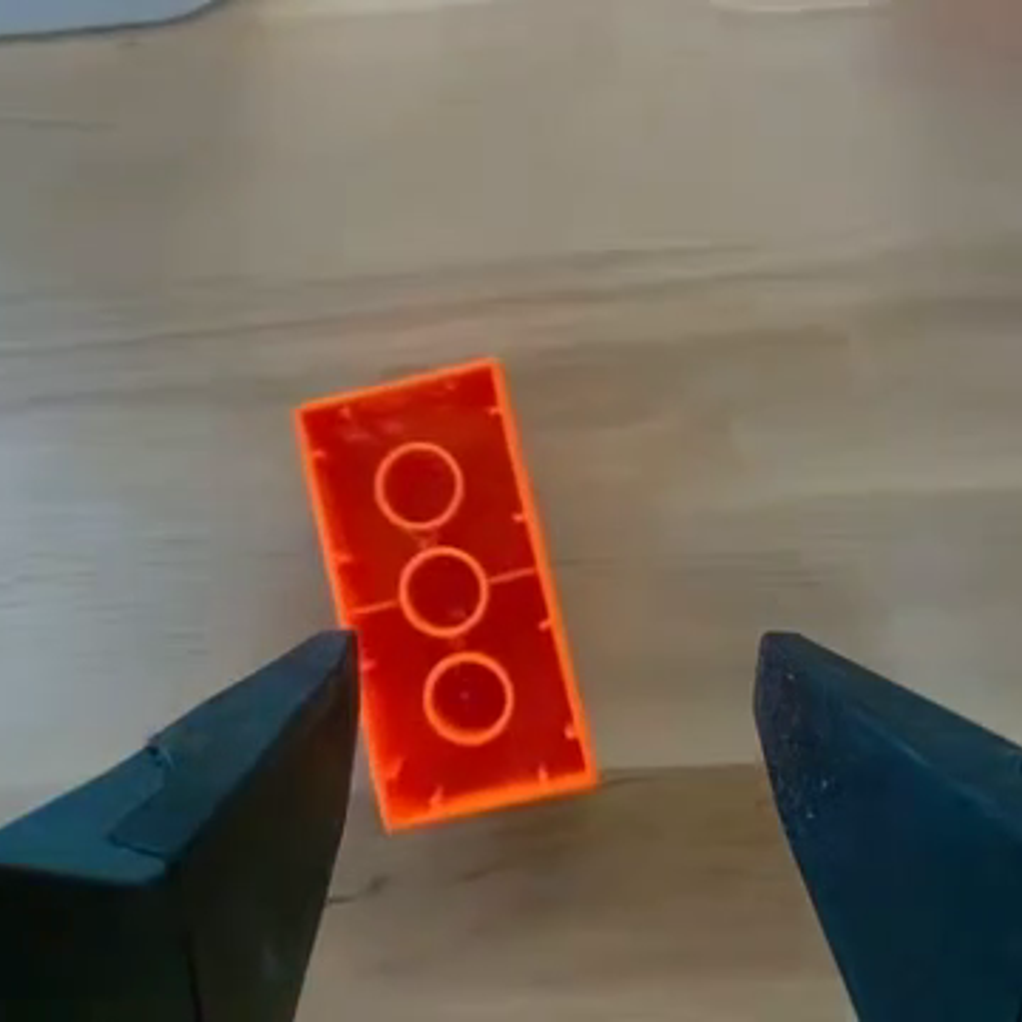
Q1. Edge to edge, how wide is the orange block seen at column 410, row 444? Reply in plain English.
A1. To grasp the orange block seen at column 410, row 444, the gripper must open about 3.2cm.

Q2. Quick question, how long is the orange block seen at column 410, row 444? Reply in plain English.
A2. At full length, the orange block seen at column 410, row 444 measures close to 6.5cm.

